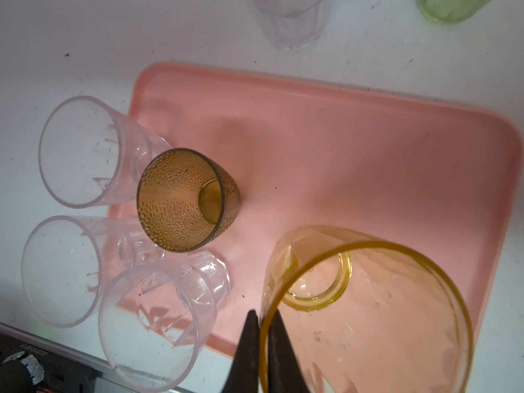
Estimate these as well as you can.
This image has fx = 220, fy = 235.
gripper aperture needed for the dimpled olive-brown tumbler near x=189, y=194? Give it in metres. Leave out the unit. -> 0.074
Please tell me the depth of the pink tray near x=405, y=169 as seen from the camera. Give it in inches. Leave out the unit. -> 8.0
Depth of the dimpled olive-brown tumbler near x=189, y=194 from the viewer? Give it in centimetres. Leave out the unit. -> 22.8
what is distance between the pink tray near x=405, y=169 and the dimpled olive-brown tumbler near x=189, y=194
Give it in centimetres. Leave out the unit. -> 21.0
